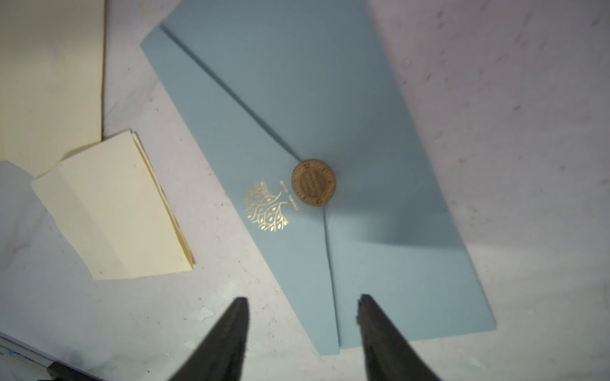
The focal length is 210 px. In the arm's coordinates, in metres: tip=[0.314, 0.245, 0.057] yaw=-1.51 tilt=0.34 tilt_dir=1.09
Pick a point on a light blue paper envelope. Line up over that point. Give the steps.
Light blue paper envelope: at (297, 98)
Spot straight below the gripper: (322, 251)
Error right in the picture ≈ -0.016 m
Error up in the picture ≈ 0.084 m
Picture right, in the arm's axes = (cos(yaw), sin(yaw)) = (cos(-1.51), sin(-1.51)) = (0.061, -0.998)
Picture up, in the arm's axes = (-sin(yaw), cos(yaw)) = (0.998, 0.061)
Move = error right × picture right + error up × picture up = -0.016 × (0.061, -0.998) + 0.084 × (0.998, 0.061) = (0.083, 0.021) m
Target = tip + move = (0.314, 0.245) + (0.083, 0.021) = (0.397, 0.266) m
Distance to move = √(0.083² + 0.021²) = 0.086 m
Lined up to begin with (within 0.02 m)? 0.086 ≥ 0.02, so no
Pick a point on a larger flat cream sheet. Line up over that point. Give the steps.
Larger flat cream sheet: at (49, 66)
Spot straight below the gripper: (322, 251)
Error right in the picture ≈ -0.198 m
Error up in the picture ≈ 0.106 m
Picture right, in the arm's axes = (cos(yaw), sin(yaw)) = (cos(-1.51), sin(-1.51)) = (0.061, -0.998)
Picture up, in the arm's axes = (-sin(yaw), cos(yaw)) = (0.998, 0.061)
Move = error right × picture right + error up × picture up = -0.198 × (0.061, -0.998) + 0.106 × (0.998, 0.061) = (0.094, 0.204) m
Target = tip + move = (0.314, 0.245) + (0.094, 0.204) = (0.408, 0.449) m
Distance to move = √(0.094² + 0.204²) = 0.225 m
Lined up to begin with (within 0.02 m)? 0.225 ≥ 0.02, so no
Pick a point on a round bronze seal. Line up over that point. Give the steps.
Round bronze seal: at (314, 183)
Spot straight below the gripper: (322, 251)
Error right in the picture ≈ -0.006 m
Error up in the picture ≈ 0.041 m
Picture right, in the arm's axes = (cos(yaw), sin(yaw)) = (cos(-1.51), sin(-1.51)) = (0.061, -0.998)
Picture up, in the arm's axes = (-sin(yaw), cos(yaw)) = (0.998, 0.061)
Move = error right × picture right + error up × picture up = -0.006 × (0.061, -0.998) + 0.041 × (0.998, 0.061) = (0.041, 0.008) m
Target = tip + move = (0.314, 0.245) + (0.041, 0.008) = (0.355, 0.253) m
Distance to move = √(0.041² + 0.008²) = 0.042 m
Lined up to begin with (within 0.02 m)? 0.042 ≥ 0.02, so no
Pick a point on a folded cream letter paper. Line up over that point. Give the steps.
Folded cream letter paper: at (112, 208)
Spot straight below the gripper: (322, 251)
Error right in the picture ≈ -0.179 m
Error up in the picture ≈ 0.006 m
Picture right, in the arm's axes = (cos(yaw), sin(yaw)) = (cos(-1.51), sin(-1.51)) = (0.061, -0.998)
Picture up, in the arm's axes = (-sin(yaw), cos(yaw)) = (0.998, 0.061)
Move = error right × picture right + error up × picture up = -0.179 × (0.061, -0.998) + 0.006 × (0.998, 0.061) = (-0.005, 0.179) m
Target = tip + move = (0.314, 0.245) + (-0.005, 0.179) = (0.309, 0.424) m
Distance to move = √((-0.005)² + 0.179²) = 0.179 m
Lined up to begin with (within 0.02 m)? 0.179 ≥ 0.02, so no
